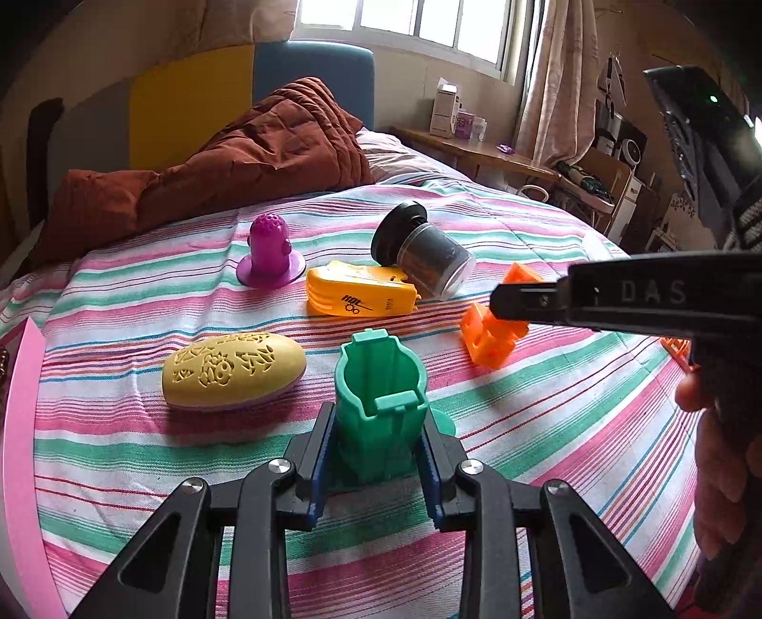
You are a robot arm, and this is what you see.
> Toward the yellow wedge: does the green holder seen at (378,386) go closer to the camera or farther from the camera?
farther
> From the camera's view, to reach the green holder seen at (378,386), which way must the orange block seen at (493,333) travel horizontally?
left
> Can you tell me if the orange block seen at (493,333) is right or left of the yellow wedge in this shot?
right
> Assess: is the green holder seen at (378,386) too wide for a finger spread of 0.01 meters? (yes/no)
yes
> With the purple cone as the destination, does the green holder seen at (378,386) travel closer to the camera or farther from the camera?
farther
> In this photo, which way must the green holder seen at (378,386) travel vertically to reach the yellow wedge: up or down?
up
